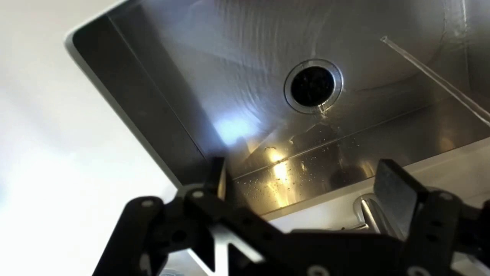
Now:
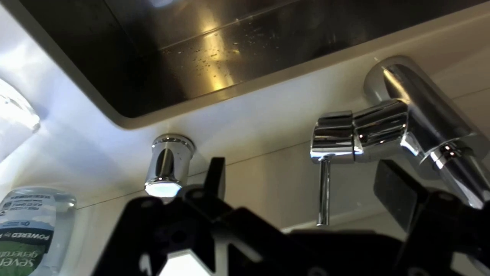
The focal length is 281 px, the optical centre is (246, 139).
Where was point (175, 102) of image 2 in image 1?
hidden
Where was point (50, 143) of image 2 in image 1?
hidden
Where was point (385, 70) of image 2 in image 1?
[362, 202]
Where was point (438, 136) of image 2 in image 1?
hidden
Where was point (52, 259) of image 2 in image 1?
out of view
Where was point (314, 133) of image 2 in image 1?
hidden
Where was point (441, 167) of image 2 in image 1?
hidden
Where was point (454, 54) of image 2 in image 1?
hidden
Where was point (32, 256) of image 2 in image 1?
out of view
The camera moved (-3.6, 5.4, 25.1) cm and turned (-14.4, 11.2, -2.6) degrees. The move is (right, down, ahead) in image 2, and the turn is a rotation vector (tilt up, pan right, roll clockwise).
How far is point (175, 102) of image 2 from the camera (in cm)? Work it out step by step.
Same point in image 1: hidden, so can't triangulate
Depth by eye: about 31.8 cm
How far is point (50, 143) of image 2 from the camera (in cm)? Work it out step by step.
Same point in image 1: hidden, so can't triangulate
Depth by eye: about 29.7 cm
